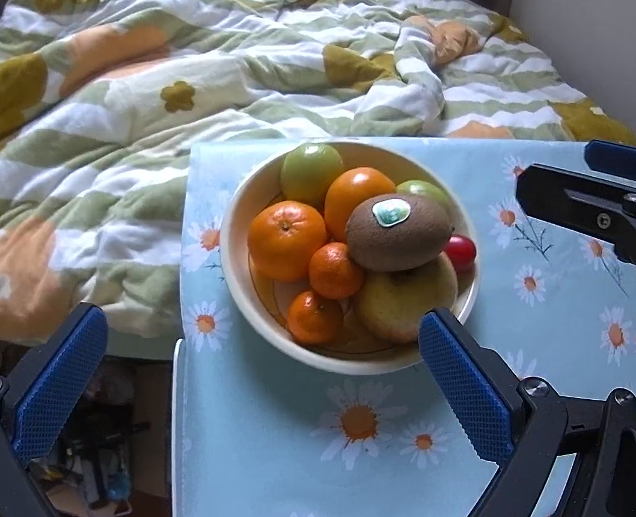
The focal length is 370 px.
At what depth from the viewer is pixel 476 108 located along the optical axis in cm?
71.1

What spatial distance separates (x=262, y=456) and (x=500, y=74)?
99.4 cm

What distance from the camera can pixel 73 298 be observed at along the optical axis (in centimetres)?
45.7

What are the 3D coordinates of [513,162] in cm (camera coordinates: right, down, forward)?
(23.4, -10.2, 38.5)

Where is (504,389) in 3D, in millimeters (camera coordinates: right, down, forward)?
(45, 33, 77)

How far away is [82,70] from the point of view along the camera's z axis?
560 mm

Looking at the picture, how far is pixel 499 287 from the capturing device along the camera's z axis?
305 millimetres

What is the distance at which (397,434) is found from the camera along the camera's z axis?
0.240m

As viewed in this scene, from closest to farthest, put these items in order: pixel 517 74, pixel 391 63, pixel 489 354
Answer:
pixel 489 354 < pixel 391 63 < pixel 517 74

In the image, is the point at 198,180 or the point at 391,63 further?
the point at 391,63

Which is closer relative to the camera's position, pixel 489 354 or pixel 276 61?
pixel 489 354

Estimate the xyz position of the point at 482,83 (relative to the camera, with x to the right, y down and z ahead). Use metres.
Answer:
(0.425, -0.411, 0.784)

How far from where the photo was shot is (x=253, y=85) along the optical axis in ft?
2.127

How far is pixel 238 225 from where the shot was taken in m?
0.273

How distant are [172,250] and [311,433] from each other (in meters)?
0.329

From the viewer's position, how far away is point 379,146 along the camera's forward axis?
0.319 m

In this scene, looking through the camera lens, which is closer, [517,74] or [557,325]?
[557,325]

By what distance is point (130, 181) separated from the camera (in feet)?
1.736

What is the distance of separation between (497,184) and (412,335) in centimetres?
22.5

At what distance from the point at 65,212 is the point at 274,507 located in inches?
20.85

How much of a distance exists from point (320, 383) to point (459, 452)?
12.2cm

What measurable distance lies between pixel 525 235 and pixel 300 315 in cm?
24.9

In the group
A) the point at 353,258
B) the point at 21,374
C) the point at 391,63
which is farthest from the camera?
the point at 391,63
